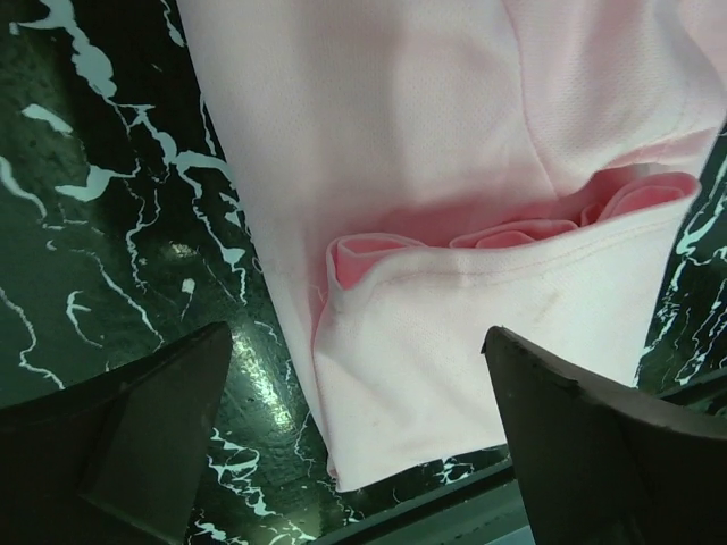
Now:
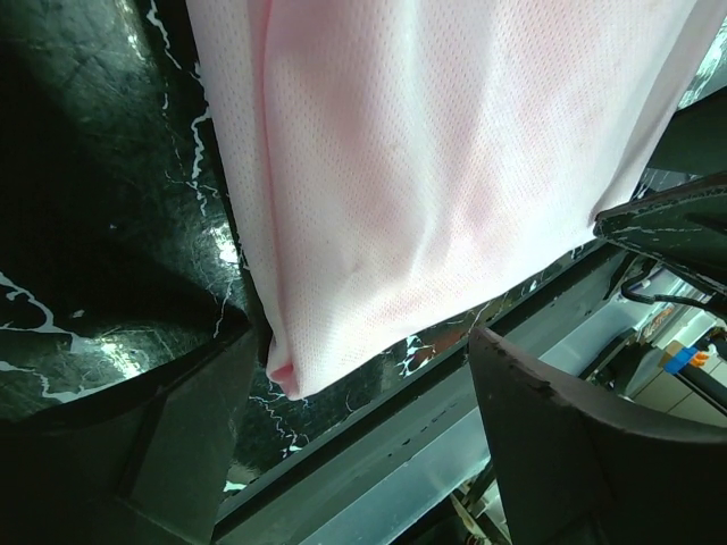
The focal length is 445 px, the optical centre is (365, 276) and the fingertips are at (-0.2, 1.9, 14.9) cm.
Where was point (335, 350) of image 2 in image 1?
[364, 464]
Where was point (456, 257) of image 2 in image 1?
[451, 421]
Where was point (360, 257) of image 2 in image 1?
[378, 418]
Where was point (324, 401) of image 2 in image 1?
[374, 493]
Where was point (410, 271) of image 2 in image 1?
[417, 427]
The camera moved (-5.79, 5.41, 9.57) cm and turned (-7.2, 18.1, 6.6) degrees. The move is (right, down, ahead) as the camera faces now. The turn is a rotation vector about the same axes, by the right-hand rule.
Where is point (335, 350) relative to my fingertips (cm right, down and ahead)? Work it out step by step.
Match in image 1: (364, 464)
Lens distortion: small
With the camera's turn undone = (364, 464) rotated by (7.2, -18.1, -6.6) degrees = (241, 414)
Disparity in x = 241 - 335 = -94 px
Pixels from centre = 241 - 365 = -124 px
Depth = (focal length * move right - pixels from centre * move ahead) / disparity = (445 * (-5.79) - (-124) * 9.57) / (-94) = (-2576.55 - (-1186.68)) / (-94) = -1389.87 / (-94) = 14.8 cm
Right of the camera = (x - centre x) * depth / focal length = (335 - 365) * 14.8 / 445 = -1.0 cm
Down from the camera = (y - centre y) * depth / focal length = (350 - 276) * 14.8 / 445 = 2.5 cm
Offset = (right, down, depth) - fingertips = (-1.0, 2.5, 14.8) - (-0.2, 1.9, 14.9) = (-0.8, 0.6, -0.1) cm
Between the fingers? yes
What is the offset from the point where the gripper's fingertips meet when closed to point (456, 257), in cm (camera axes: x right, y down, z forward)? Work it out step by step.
Match in image 1: (451, 421)
Lens distortion: small
With the camera's turn undone = (451, 421) rotated by (7.2, -18.1, -6.6) degrees = (321, 357)
Disparity in x = 321 - 456 = -135 px
Pixels from centre = 321 - 365 = -44 px
Depth = (focal length * move right - pixels from centre * move ahead) / disparity = (445 * (-5.79) - (-44) * 9.57) / (-135) = (-2576.55 - (-421.08)) / (-135) = -2155.47 / (-135) = 16.0 cm
Right of the camera = (x - centre x) * depth / focal length = (456 - 365) * 16.0 / 445 = 3.3 cm
Down from the camera = (y - centre y) * depth / focal length = (257 - 276) * 16.0 / 445 = -0.7 cm
Offset = (right, down, depth) - fingertips = (3.3, -0.7, 16.0) - (-0.2, 1.9, 14.9) = (3.5, -2.6, 1.1) cm
Between the fingers? no
